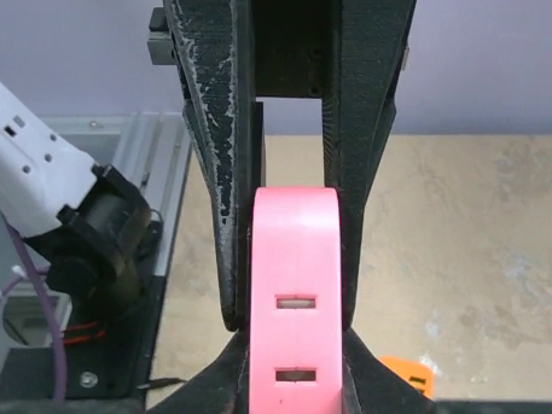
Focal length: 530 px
Q: how far away is point 455,298 from point 452,104
Answer in millimeters. Just the number.
A: 291
Q: What's the camera depth reading for point 93,246, in millimeters? Just the number.
A: 396
Q: What's farther from the viewpoint: point 0,291 or point 204,63?
A: point 0,291
Q: What distance separates point 204,63 from point 0,291, in millimeters? Just the number.
A: 493
Q: Find the distance between point 452,104 and the camera. Answer in millimeters. Just the number.
A: 683
Q: What's the depth to point 435,275, in millimeters? Just the number.
A: 527
Q: Which is farther from the spot the photo was taken from, point 44,58 or point 455,298?
A: point 44,58
